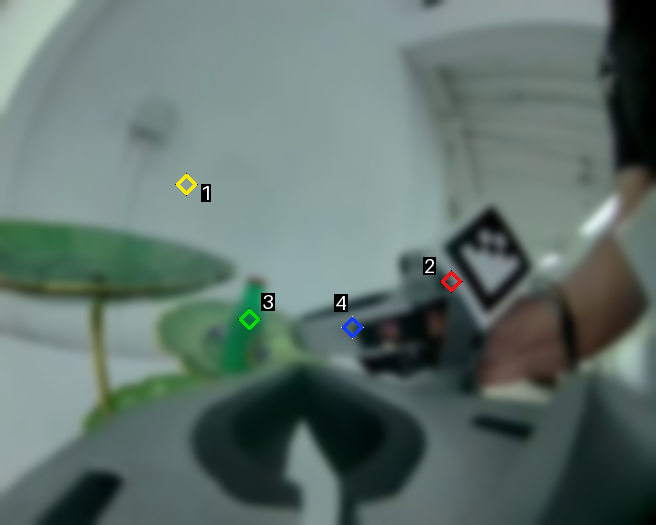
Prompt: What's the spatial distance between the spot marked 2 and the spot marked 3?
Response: 163 millimeters

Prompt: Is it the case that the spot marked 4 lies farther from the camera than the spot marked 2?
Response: Yes

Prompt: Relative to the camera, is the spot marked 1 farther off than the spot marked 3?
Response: Yes

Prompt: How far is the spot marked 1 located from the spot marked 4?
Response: 447 millimeters

